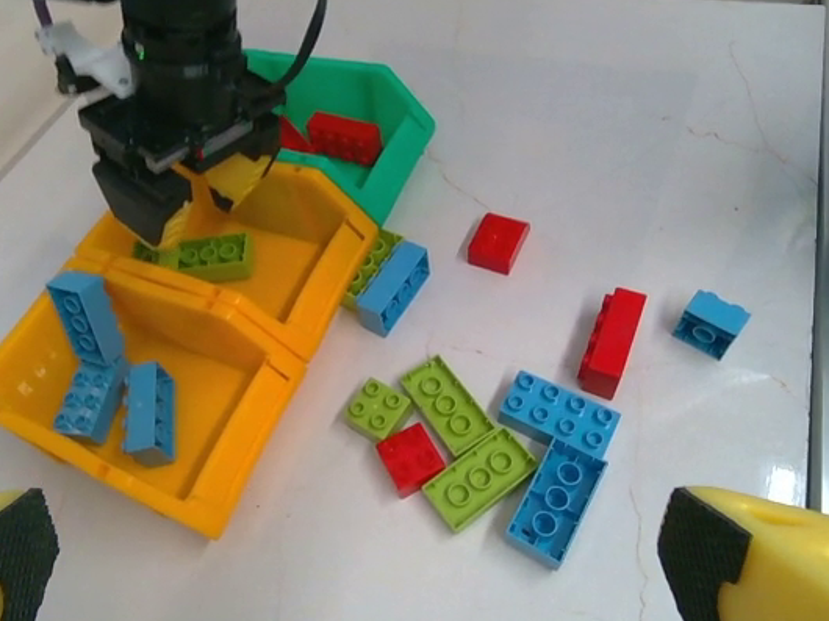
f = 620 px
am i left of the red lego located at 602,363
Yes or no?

Yes.

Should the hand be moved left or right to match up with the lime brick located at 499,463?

Right.

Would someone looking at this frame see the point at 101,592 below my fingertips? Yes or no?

Yes.

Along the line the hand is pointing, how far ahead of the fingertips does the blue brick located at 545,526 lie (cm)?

17.9cm.

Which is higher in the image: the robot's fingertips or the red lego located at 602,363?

The red lego located at 602,363.

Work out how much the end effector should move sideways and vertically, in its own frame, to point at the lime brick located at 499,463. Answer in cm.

Right 9.1cm / down 17.8cm.

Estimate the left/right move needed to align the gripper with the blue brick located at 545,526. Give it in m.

Right 0.109m.

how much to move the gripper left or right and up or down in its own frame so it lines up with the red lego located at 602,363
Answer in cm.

Right 15.3cm / down 12.6cm.

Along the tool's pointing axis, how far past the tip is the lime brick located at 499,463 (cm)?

21.6cm.

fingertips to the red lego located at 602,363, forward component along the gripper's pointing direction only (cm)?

24.4cm.

